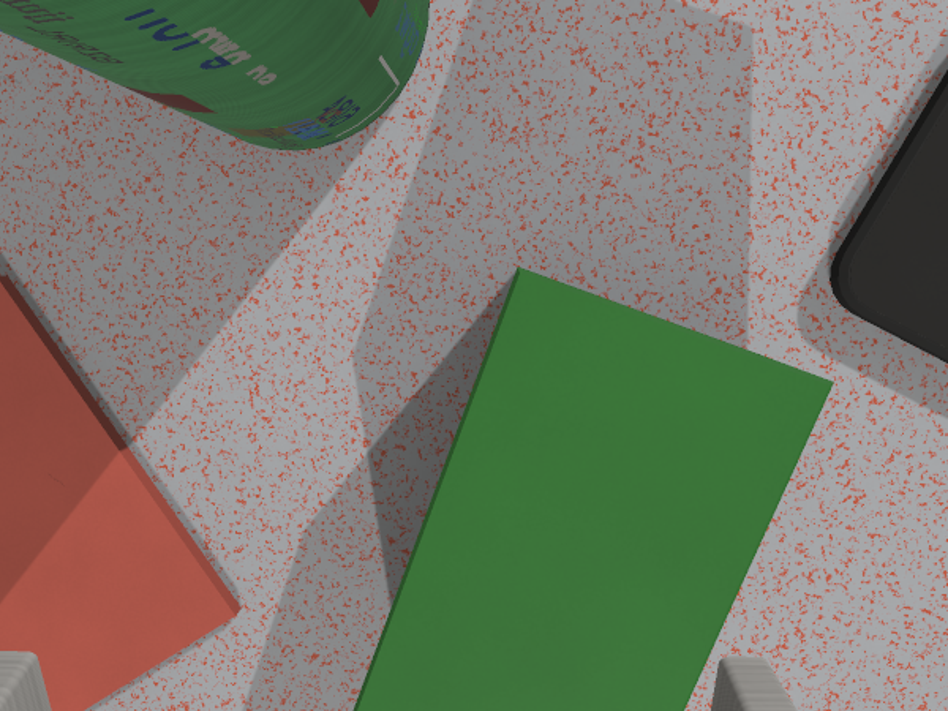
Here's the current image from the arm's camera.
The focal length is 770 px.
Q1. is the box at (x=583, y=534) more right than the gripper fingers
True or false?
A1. true

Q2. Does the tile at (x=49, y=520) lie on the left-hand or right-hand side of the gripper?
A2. left

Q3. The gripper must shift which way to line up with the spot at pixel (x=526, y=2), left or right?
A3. right

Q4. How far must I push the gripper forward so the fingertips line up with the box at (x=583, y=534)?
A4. 4.5 centimeters

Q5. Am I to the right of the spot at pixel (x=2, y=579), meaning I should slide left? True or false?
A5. true

